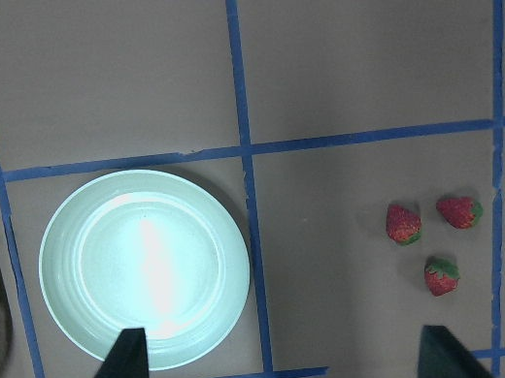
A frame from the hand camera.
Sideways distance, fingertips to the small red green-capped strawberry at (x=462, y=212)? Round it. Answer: Right: 18 centimetres
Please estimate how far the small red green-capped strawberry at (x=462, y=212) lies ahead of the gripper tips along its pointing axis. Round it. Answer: 27 centimetres
